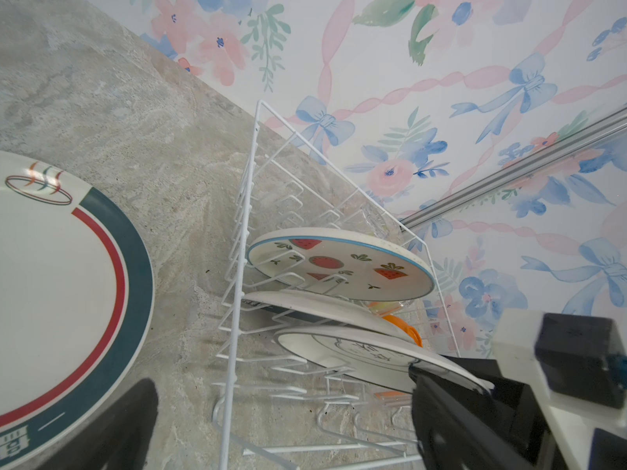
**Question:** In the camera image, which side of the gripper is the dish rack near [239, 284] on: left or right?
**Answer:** left

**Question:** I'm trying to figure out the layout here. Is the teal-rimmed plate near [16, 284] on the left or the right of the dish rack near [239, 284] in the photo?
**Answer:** left

